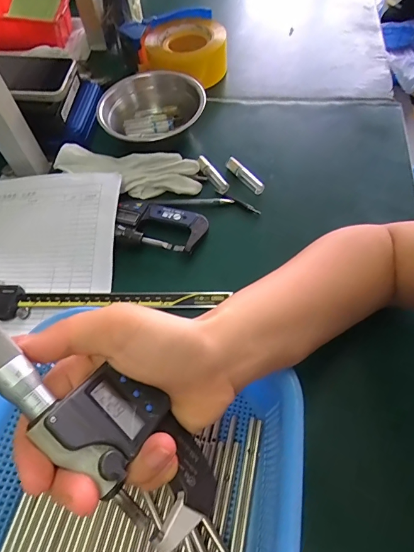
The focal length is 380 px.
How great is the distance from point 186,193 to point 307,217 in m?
0.139

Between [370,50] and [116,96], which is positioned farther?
[370,50]

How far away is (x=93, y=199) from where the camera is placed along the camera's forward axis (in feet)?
1.336

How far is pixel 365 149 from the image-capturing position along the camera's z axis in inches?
17.14

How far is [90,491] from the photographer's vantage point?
15.7cm

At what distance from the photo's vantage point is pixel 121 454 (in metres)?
0.171

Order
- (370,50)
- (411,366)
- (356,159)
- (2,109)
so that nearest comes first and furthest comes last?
(411,366) < (2,109) < (356,159) < (370,50)

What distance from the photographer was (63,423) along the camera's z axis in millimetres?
159

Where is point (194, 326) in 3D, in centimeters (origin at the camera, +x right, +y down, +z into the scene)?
(-0.6, 2.6, 19.3)

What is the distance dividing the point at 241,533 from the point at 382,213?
0.338m

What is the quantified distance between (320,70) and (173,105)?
0.713ft

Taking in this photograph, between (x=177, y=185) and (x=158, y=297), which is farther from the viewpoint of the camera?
(x=177, y=185)

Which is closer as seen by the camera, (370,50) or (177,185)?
(177,185)

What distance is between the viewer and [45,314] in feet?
1.216

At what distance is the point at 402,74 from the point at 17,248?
160.3 cm

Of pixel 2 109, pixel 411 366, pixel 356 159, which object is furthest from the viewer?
pixel 356 159

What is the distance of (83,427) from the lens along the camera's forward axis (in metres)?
0.164

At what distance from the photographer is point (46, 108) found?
426 mm

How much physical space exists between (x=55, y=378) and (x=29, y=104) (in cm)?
35.7

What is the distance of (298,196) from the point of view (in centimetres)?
42.4

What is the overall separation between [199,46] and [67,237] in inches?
13.42

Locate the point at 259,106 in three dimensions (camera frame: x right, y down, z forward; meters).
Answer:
(0.069, -0.222, 0.499)

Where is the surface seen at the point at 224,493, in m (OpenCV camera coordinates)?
(0.013, 0.160, 0.280)
